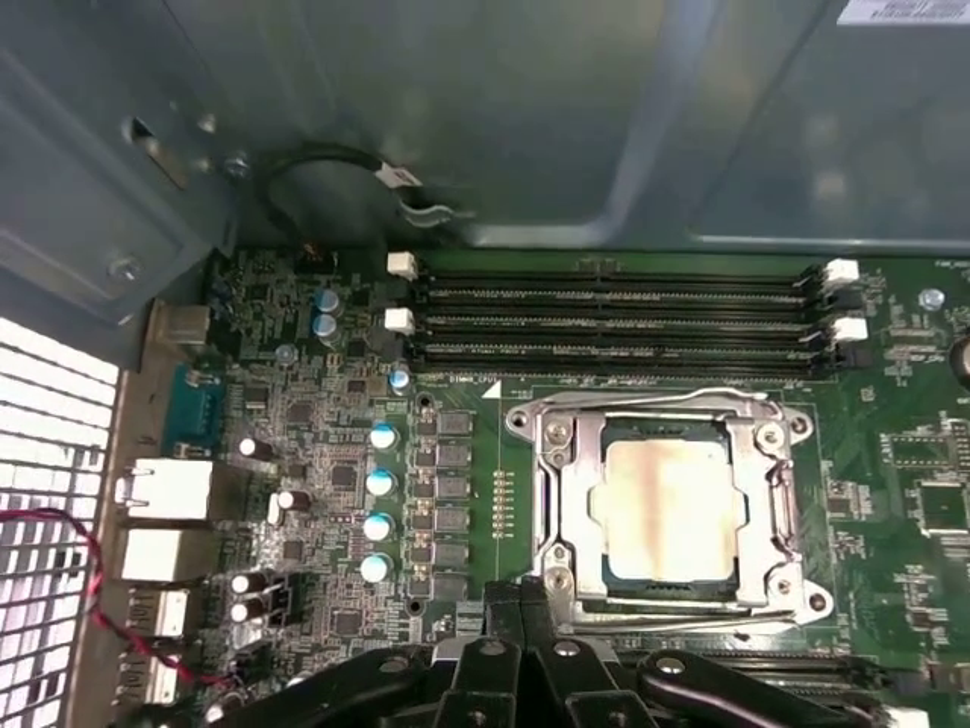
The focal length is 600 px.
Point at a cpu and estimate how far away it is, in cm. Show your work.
Location: (669, 508)
Edge pixels: (588, 511), (743, 511)
Size in pixels = 743 - 588 = 155 px
Physical size ≈ 4.9 cm
Distance = focal length × physical size / size in pixels = 600 × 4.9 / 155 = 19.0 cm
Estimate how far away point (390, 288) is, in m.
0.200
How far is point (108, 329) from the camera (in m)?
0.165
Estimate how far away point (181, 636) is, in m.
0.174
